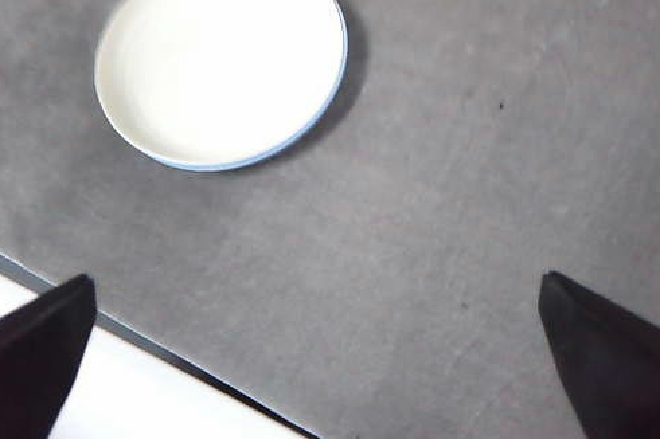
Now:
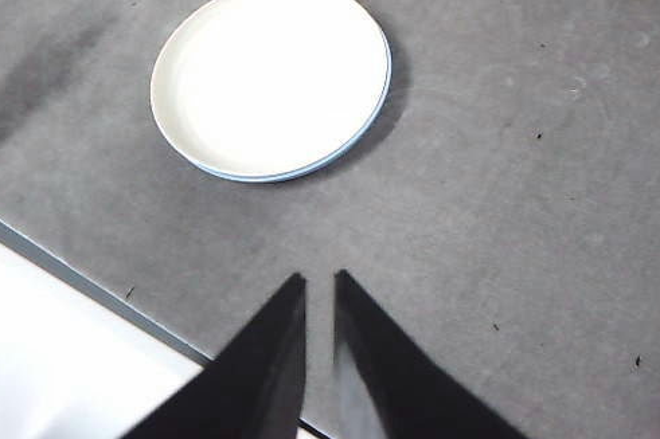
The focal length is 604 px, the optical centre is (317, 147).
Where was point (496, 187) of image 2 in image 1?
[460, 161]
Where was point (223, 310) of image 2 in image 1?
[189, 306]
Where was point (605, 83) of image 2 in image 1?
[566, 46]
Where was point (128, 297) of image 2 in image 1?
hidden
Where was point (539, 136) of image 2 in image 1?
[501, 105]
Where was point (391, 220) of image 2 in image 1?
[355, 202]
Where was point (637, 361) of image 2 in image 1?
hidden
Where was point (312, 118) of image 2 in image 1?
[269, 99]
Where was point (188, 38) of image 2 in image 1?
[133, 18]
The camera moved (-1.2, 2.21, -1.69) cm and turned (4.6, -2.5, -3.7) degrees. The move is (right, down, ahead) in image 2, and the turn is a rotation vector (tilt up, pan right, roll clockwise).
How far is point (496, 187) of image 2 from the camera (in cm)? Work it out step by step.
Match in image 1: (460, 161)
Lens distortion: small
Corrected for the turn = (460, 161) rotated by (-4.6, 2.5, 3.7) degrees = (486, 220)
Disparity in y = 220 - 187 = 33 px
Pixels from centre = 220 - 147 = 73 px
Depth = (focal length * move down - pixels from centre * move ahead) / disparity = (604 * 2.21 - 73 * (-1.69)) / 33 = (1334.84 - (-123.37)) / 33 = 1458.21 / 33 = 44.2 cm
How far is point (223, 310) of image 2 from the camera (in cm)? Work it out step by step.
Match in image 1: (189, 306)
Lens distortion: small
Corrected for the turn = (189, 306) rotated by (-4.6, 2.5, 3.7) degrees = (202, 349)
Disparity in y = 349 - 310 = 39 px
Pixels from centre = 349 - 147 = 202 px
Depth = (focal length * move down - pixels from centre * move ahead) / disparity = (604 * 2.21 - 202 * (-1.69)) / 39 = (1334.84 - (-341.38)) / 39 = 1676.22 / 39 = 43.0 cm
